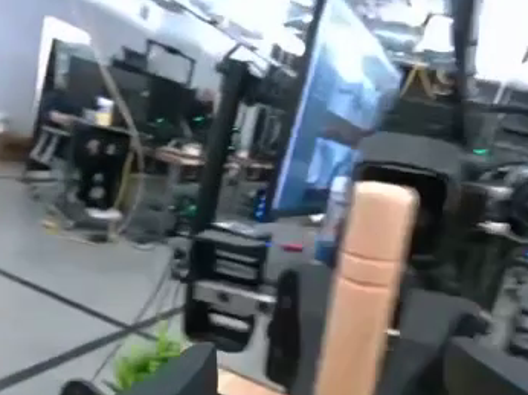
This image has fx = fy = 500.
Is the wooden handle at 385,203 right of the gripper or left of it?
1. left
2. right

2

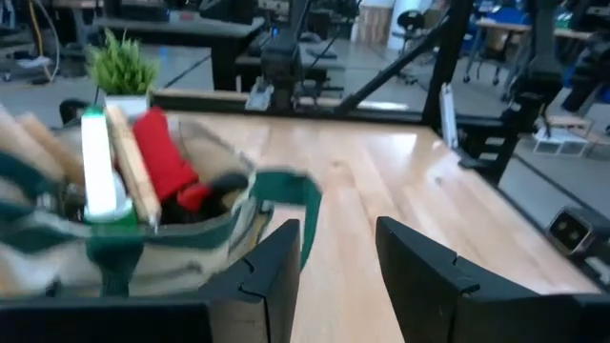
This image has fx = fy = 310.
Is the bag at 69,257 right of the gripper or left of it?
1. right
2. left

2

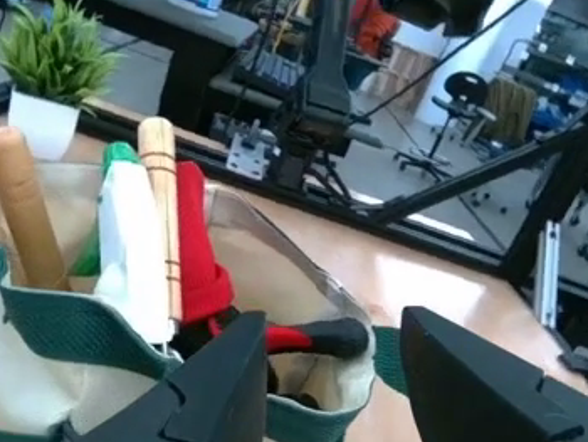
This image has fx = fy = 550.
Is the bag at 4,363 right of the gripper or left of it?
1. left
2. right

1

